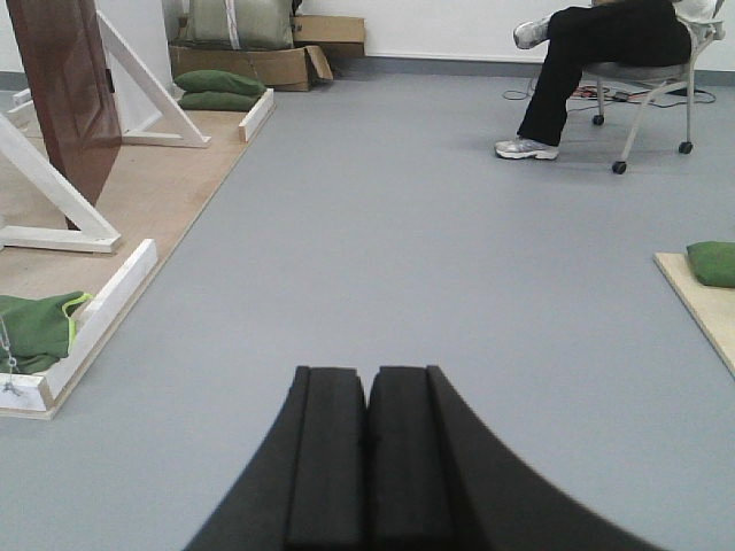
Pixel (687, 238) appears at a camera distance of two hundred ten centimetres.
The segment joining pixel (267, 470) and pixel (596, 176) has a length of two hundred seventy-two centimetres.
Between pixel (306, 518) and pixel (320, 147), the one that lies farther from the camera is pixel (320, 147).
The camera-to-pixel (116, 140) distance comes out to two hundred sixty centimetres.
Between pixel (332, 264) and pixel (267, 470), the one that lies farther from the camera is pixel (332, 264).
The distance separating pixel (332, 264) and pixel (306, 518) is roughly one hundred eighty centimetres.
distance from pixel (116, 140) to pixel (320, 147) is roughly ninety-three centimetres
